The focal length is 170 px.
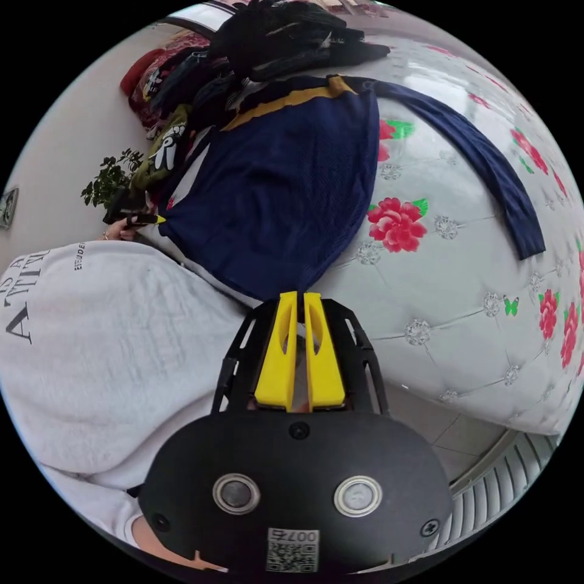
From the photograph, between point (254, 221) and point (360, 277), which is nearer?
point (360, 277)

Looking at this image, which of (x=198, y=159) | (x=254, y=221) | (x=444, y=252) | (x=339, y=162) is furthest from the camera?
(x=198, y=159)

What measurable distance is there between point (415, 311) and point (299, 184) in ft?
0.863

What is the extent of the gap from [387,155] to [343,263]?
20.2cm

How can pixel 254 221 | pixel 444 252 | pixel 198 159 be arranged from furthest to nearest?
pixel 198 159
pixel 254 221
pixel 444 252

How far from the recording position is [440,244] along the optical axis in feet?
0.546

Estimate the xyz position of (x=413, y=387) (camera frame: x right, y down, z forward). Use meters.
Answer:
(0.159, 0.119, 0.173)

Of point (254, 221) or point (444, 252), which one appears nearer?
point (444, 252)

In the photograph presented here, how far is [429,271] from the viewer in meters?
0.173

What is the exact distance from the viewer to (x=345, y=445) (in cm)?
3.8

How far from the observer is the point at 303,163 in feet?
0.811

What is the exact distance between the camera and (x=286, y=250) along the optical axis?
0.863ft

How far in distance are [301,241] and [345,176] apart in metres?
0.129

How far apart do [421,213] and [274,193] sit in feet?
0.811

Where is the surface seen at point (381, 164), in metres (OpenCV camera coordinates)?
(0.139, -0.208, 0.197)

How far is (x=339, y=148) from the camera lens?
0.215m

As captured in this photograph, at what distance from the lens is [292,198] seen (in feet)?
0.865

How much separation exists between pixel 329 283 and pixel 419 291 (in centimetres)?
12.1

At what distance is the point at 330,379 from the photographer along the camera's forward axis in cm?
6.4

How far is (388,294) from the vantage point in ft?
0.646

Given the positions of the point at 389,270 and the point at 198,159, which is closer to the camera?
the point at 389,270

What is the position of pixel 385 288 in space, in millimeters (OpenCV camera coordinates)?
(118, -12, 199)

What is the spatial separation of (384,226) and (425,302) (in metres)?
0.113
